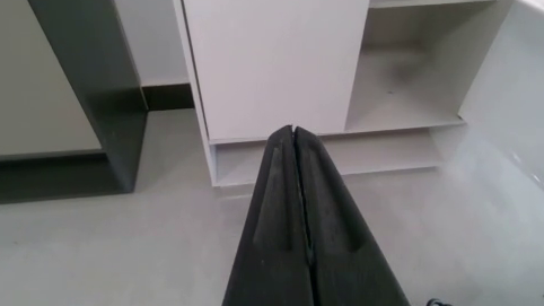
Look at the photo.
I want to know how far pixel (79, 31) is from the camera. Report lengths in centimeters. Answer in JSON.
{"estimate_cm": 58.9}
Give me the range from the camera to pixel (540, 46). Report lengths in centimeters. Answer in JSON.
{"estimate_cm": 52.4}
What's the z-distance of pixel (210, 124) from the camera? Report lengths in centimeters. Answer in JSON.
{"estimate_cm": 64.8}
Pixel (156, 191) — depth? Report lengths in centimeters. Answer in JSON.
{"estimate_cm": 78.1}
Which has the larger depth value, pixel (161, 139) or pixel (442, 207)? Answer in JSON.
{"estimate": "pixel (161, 139)"}
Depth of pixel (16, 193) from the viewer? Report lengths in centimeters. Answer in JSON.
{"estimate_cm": 74.0}
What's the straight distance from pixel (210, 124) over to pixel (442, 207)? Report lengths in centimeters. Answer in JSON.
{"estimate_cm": 49.5}
